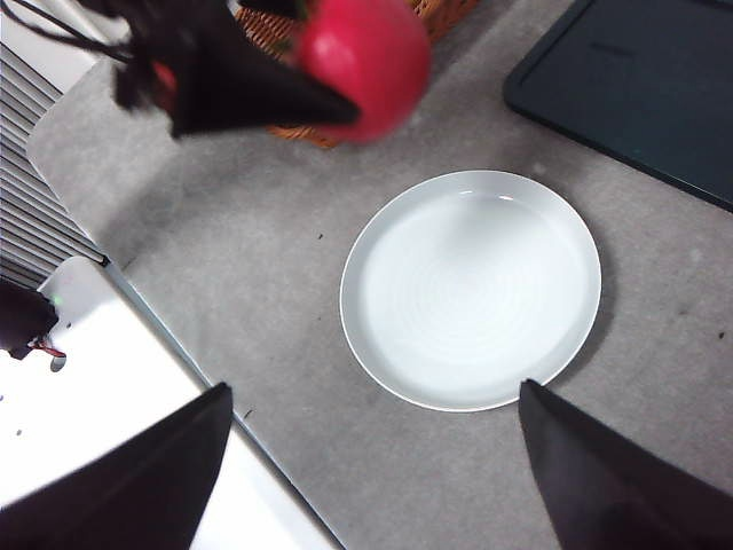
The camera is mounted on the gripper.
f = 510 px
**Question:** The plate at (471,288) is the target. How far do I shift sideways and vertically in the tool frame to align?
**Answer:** right: 0.070 m, down: 0.075 m

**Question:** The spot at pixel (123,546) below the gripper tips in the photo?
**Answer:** yes

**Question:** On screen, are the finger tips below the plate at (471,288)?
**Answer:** yes

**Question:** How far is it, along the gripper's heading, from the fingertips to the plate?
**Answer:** 0.245 m

